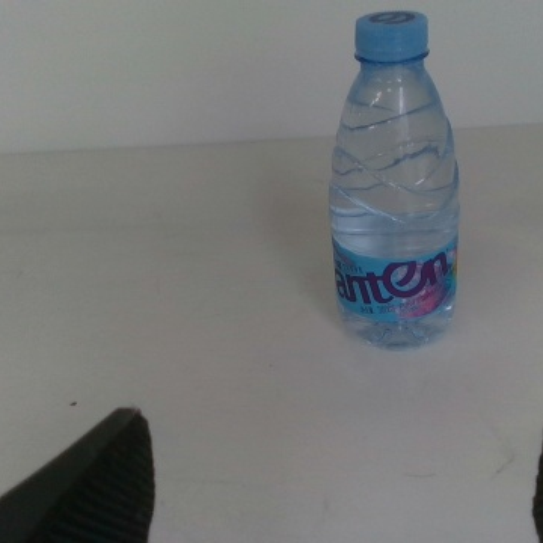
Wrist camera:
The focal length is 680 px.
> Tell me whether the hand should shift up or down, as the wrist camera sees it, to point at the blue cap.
up
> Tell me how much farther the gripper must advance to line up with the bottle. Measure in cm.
approx. 20.3 cm
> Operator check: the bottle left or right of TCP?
right
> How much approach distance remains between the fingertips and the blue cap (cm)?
approx. 19.7 cm
